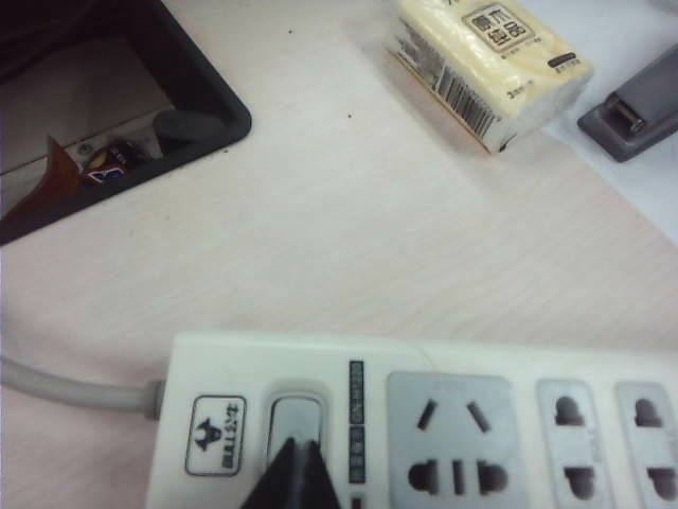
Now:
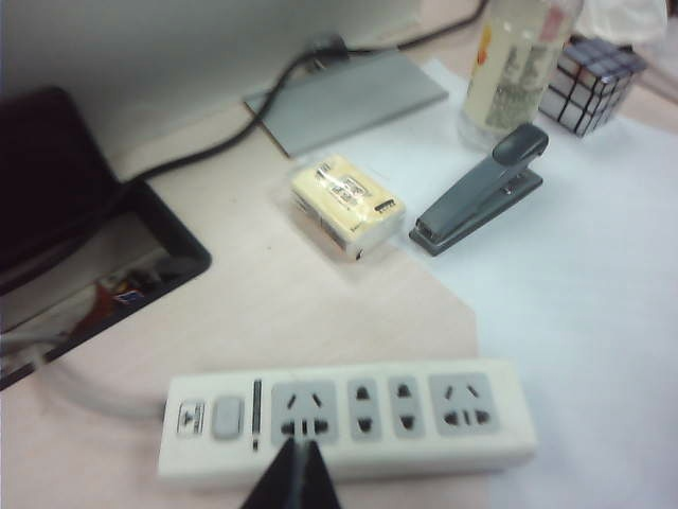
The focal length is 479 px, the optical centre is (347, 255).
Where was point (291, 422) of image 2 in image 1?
[431, 463]
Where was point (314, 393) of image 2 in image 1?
[471, 402]
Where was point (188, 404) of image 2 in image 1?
[210, 401]
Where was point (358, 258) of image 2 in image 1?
[502, 149]
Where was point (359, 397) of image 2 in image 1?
[562, 419]
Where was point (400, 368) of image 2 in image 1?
[634, 365]
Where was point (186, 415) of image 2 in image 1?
[208, 426]
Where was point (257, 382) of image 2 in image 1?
[356, 364]
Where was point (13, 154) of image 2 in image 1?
out of view
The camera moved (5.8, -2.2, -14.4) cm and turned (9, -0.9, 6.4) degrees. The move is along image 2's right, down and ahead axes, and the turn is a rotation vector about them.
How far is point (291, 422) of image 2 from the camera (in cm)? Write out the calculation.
In image 1: (431, 463)
Lens distortion: small
Without the rotation = (431, 463) rotated by (-9, 0.9, -6.4) degrees = (475, 548)
Disparity in x = 475 - 291 = 184 px
Pixels from centre = 475 - 347 = 128 px
Depth = (focal length * move right - pixels from centre * move ahead) / disparity = (479 * 5.8 - 128 * (-14.4)) / 184 = (2778.2 - (-1843.2)) / 184 = 4621.4 / 184 = 25.1 cm
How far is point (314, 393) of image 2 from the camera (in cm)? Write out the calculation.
In image 1: (471, 402)
Lens distortion: small
Without the rotation = (471, 402) rotated by (-9, 0.9, -6.4) degrees = (508, 473)
Disparity in x = 508 - 314 = 194 px
Pixels from centre = 508 - 347 = 161 px
Depth = (focal length * move right - pixels from centre * move ahead) / disparity = (479 * 5.8 - 161 * (-14.4)) / 194 = (2778.2 - (-2318.4)) / 194 = 5096.6 / 194 = 26.3 cm
